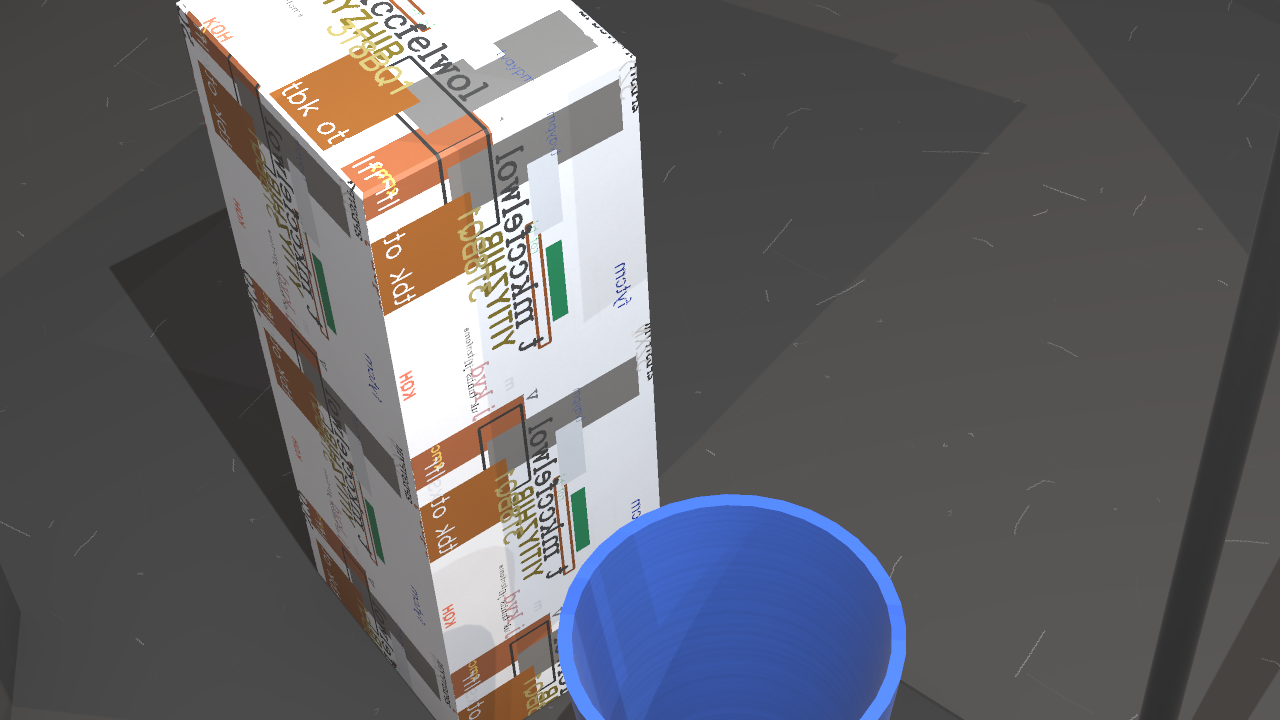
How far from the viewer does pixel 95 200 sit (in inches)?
28.37

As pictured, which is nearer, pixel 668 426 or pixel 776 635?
pixel 776 635

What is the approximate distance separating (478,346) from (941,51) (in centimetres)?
31.9

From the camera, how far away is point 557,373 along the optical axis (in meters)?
0.503

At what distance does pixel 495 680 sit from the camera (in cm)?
56.7

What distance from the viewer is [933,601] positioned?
23.93 inches

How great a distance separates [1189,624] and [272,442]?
29.6 cm

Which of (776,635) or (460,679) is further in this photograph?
(460,679)

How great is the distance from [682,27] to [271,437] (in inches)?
8.32

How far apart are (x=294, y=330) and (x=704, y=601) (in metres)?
0.112

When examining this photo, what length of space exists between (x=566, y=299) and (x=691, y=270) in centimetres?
20.6

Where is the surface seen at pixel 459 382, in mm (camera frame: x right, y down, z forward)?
(-38, 5, 483)

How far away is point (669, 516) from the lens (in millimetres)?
492

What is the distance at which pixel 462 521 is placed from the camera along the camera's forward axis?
20.29 inches

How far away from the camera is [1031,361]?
662 mm

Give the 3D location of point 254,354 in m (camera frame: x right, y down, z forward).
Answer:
(-0.115, -0.002, 0.675)

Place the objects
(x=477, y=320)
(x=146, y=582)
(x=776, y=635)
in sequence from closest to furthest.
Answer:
(x=477, y=320)
(x=776, y=635)
(x=146, y=582)

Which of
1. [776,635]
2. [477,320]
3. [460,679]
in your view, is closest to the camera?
[477,320]

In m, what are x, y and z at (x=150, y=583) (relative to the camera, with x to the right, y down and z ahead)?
(-0.134, 0.061, 0.622)

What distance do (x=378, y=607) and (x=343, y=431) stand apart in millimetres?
74

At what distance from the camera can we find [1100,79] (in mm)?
739

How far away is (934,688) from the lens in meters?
0.590

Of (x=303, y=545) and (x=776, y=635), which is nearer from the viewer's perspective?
(x=776, y=635)
